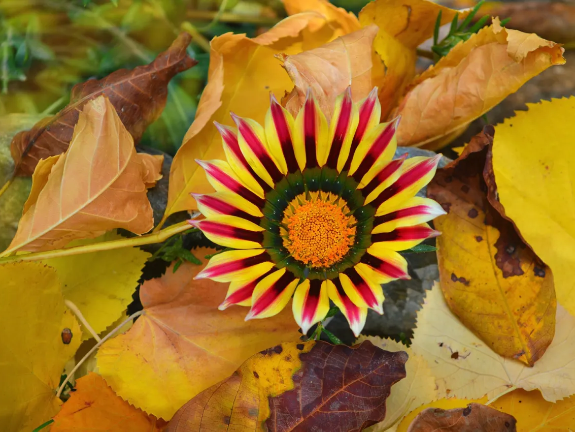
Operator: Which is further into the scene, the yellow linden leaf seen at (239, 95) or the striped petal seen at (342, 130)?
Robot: The yellow linden leaf
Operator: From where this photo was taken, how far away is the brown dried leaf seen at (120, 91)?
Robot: Approximately 26.7 centimetres
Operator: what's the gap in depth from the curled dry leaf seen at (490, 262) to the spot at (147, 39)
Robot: Approximately 5.5 centimetres
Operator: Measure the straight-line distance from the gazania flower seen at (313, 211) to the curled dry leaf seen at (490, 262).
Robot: Approximately 6.0 centimetres
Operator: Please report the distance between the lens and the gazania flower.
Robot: Approximately 24.3 centimetres
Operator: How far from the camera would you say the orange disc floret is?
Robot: Approximately 24.1 centimetres
